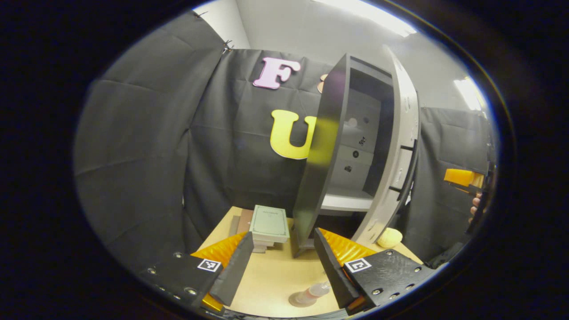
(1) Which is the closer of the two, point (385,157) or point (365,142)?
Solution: Point (385,157).
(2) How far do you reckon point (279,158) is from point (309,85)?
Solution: 635 millimetres.
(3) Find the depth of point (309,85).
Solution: 860 millimetres.
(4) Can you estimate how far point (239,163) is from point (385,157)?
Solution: 850 millimetres.
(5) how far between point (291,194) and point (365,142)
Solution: 591 millimetres.
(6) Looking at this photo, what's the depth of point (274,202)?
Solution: 928 millimetres.
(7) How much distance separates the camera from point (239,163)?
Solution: 865 millimetres.
